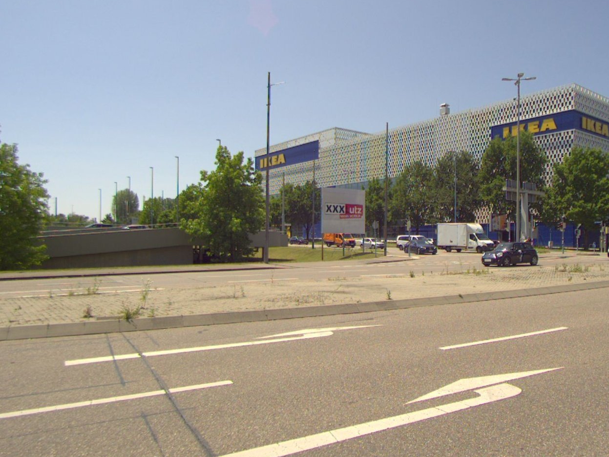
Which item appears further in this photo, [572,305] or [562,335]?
[572,305]

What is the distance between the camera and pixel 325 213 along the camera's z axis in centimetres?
4603

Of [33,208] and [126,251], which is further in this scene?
[126,251]

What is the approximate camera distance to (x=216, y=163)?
34.3m

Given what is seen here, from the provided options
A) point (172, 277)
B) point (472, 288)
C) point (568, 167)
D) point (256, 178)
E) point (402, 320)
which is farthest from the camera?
point (568, 167)

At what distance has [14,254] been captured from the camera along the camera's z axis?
92.8 feet

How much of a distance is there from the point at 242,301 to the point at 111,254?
86.7 ft

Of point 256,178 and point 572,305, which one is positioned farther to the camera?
point 256,178

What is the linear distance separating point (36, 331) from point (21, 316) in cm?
135

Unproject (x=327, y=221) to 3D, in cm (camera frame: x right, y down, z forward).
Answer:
(234, -61, 4607)

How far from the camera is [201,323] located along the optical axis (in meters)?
8.56

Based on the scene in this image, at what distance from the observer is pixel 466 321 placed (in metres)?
8.40

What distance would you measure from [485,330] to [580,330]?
1.52 m

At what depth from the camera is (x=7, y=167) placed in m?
27.8

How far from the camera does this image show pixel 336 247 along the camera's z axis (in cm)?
5969

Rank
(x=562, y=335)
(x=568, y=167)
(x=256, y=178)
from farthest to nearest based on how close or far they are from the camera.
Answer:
(x=568, y=167)
(x=256, y=178)
(x=562, y=335)

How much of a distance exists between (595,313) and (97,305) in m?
9.99

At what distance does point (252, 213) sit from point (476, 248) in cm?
2648

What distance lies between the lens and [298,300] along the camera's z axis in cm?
1042

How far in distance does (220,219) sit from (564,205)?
59.0 metres

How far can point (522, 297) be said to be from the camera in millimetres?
11510

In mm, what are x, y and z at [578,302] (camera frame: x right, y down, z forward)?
(6264, 1625, 10431)

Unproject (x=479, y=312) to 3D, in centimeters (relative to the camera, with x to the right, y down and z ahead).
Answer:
(355, 163, 945)
